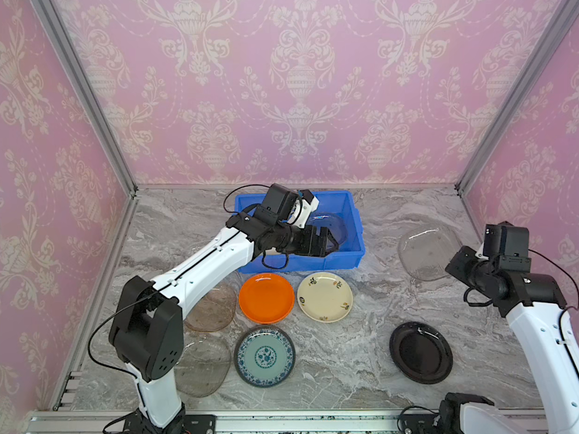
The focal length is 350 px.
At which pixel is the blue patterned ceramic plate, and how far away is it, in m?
(265, 356), 0.858 m
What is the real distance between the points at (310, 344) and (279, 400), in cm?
15.2
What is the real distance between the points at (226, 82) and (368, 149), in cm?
50.4
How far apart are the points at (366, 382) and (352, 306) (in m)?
0.186
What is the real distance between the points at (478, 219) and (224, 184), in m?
0.898
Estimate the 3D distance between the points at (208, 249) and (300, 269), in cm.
50.1
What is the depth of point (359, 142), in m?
1.126
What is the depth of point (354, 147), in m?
1.141
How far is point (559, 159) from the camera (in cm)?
86.6
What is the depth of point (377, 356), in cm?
86.1
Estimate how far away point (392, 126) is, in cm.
107.7
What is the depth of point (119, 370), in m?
0.511
